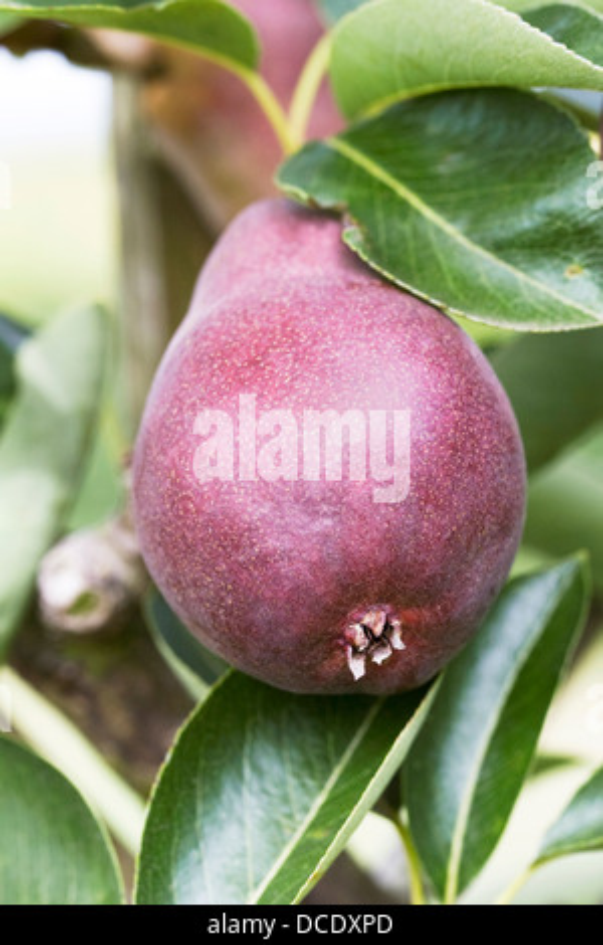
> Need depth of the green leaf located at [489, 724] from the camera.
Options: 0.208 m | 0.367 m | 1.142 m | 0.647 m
0.367 m
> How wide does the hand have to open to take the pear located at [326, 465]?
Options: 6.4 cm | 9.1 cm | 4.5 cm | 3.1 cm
6.4 cm
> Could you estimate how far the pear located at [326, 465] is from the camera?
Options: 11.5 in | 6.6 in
11.5 in
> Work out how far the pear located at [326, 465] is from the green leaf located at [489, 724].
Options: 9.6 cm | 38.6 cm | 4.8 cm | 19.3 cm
9.6 cm
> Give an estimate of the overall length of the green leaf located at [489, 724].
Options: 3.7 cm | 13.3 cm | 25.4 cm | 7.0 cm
7.0 cm
